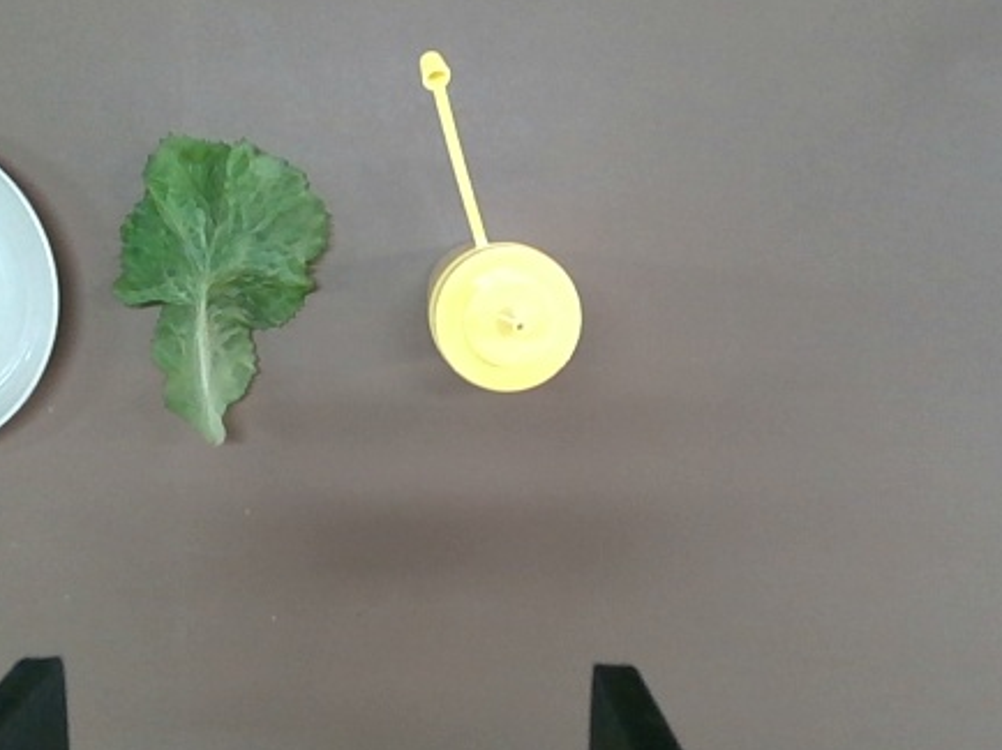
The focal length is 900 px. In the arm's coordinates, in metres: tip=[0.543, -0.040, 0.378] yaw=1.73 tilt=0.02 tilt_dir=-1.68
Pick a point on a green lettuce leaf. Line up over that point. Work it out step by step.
Green lettuce leaf: pixel (229, 225)
Spot straight below the gripper: (386, 391)
Offset right in the picture ≈ -0.089 m
Offset up in the picture ≈ 0.100 m
Picture right, in the arm's axes = (cos(yaw), sin(yaw)) = (cos(1.73), sin(1.73)) = (-0.159, 0.987)
Picture up, in the arm's axes = (-sin(yaw), cos(yaw)) = (-0.987, -0.159)
Move = offset right × picture right + offset up × picture up = -0.089 × (-0.159, 0.987) + 0.100 × (-0.987, -0.159) = (-0.085, -0.104) m
Target = tip + move = (0.543, -0.040) + (-0.085, -0.104) = (0.458, -0.144) m
Distance to move = √((-0.085)² + (-0.104)²) = 0.134 m
Already lined up (within 0.02 m)? 0.134 ≥ 0.02, so no
